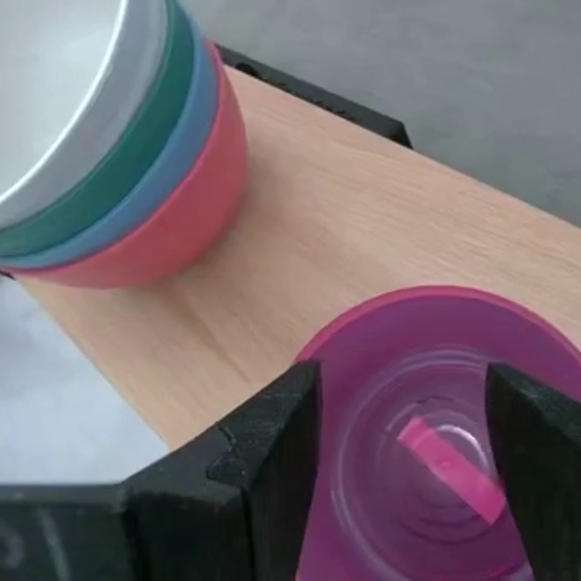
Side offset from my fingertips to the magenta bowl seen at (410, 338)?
0.4 in right
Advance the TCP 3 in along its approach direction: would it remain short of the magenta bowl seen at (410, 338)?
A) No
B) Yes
B
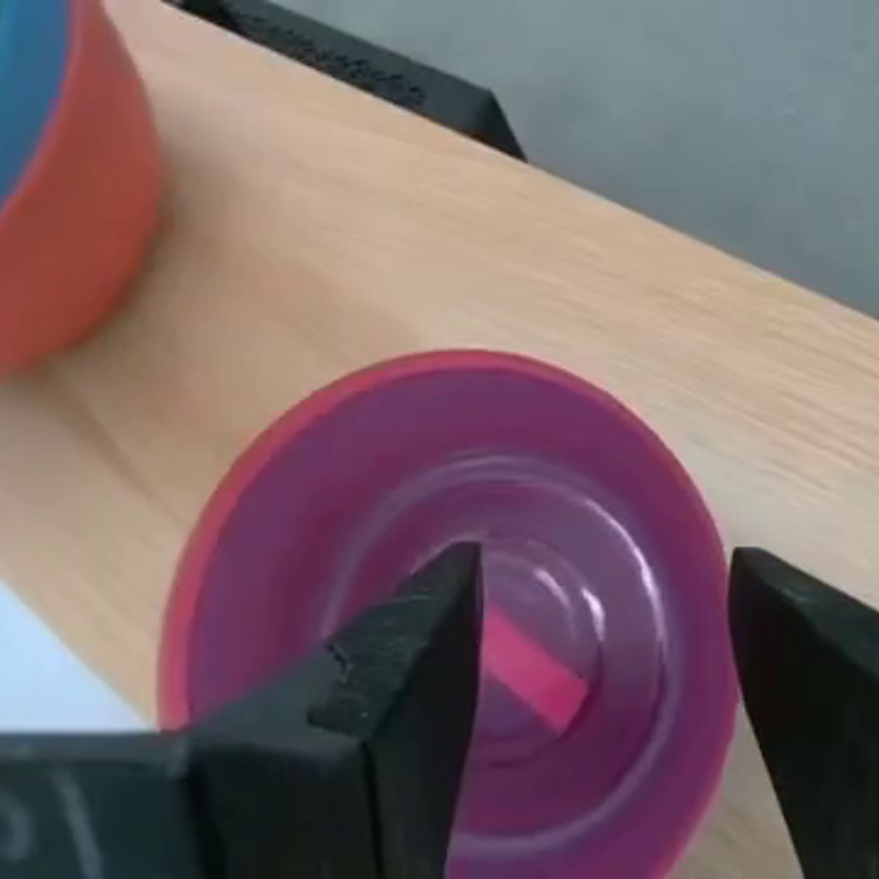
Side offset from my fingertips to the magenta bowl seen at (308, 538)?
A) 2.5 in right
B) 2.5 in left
B
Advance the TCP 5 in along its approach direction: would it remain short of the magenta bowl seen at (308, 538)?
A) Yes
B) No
B
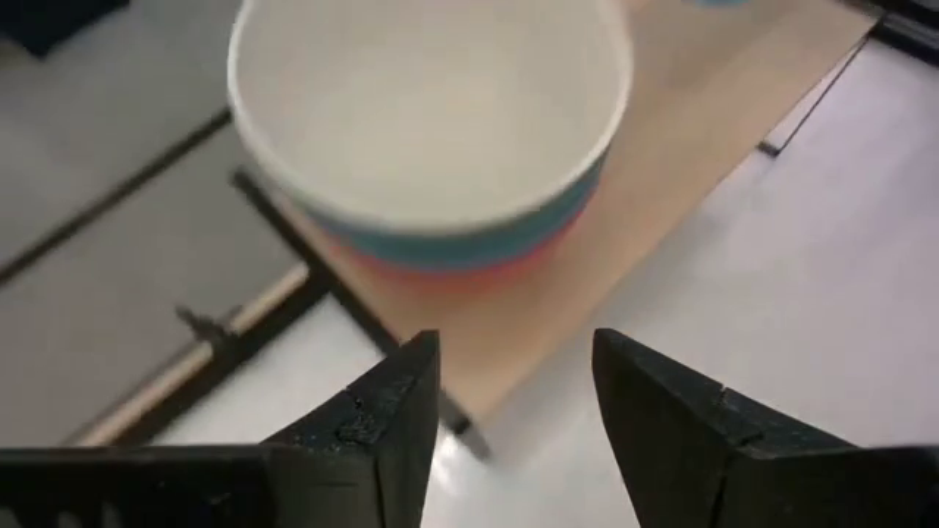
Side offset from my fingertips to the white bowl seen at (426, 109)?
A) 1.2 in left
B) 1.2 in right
A
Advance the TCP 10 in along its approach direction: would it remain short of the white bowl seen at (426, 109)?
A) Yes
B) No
B
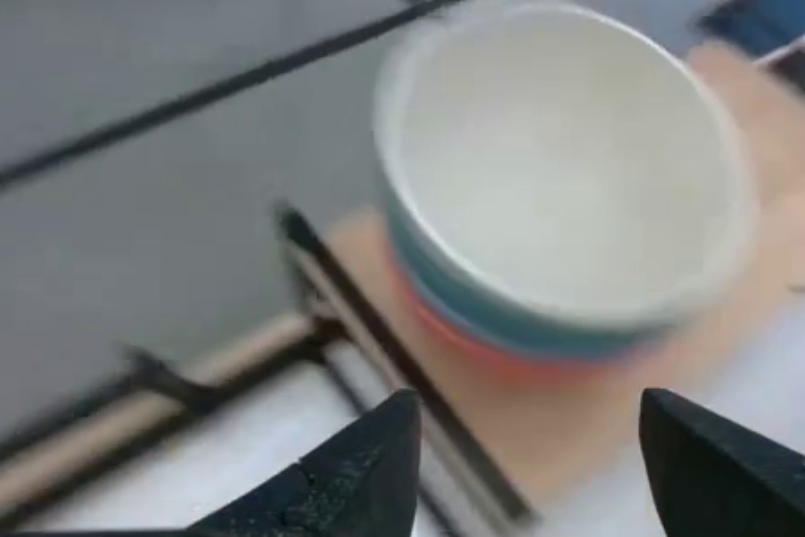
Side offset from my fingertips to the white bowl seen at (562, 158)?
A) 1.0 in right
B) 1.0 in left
A
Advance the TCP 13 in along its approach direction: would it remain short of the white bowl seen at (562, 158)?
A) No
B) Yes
A
